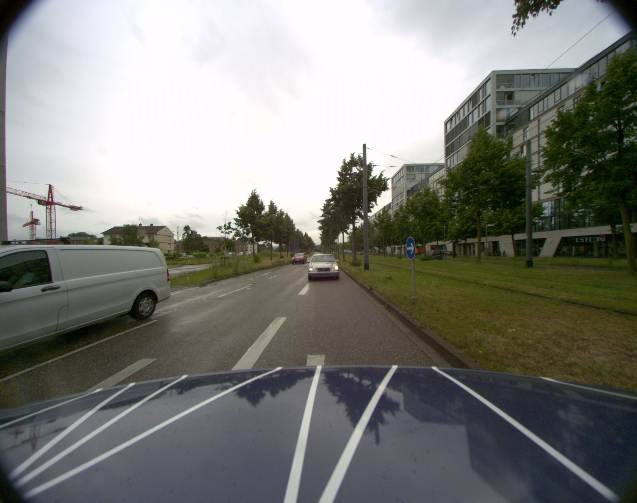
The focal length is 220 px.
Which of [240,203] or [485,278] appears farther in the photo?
[240,203]

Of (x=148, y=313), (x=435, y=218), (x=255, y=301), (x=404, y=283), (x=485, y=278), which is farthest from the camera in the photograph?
(x=435, y=218)

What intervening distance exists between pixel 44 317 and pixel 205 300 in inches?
189

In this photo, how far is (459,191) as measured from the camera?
861 inches

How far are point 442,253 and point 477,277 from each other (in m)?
22.6

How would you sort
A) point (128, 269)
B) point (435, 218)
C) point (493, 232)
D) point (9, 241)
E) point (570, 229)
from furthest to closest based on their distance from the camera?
point (570, 229), point (493, 232), point (435, 218), point (9, 241), point (128, 269)

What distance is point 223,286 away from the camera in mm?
12096

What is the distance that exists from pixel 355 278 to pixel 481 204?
54.9 feet

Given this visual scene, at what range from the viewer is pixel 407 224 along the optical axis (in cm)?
3809

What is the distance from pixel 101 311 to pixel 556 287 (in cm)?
1376

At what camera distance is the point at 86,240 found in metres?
33.0

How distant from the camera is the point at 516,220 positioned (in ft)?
89.4

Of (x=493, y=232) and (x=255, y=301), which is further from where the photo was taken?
(x=493, y=232)

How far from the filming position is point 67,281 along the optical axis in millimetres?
4101

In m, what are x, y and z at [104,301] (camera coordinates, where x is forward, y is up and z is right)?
(4.62, -0.98, -4.45)

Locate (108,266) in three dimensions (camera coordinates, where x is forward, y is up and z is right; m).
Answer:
(4.87, -0.27, -4.61)

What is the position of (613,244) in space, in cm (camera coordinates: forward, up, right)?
(1984, 83, 2609)

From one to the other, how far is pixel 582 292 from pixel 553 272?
331 inches

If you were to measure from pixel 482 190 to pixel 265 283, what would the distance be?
60.5 ft

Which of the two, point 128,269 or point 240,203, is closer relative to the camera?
point 128,269

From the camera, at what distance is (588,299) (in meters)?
6.33

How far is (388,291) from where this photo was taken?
7825 mm

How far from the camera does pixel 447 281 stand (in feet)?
34.4
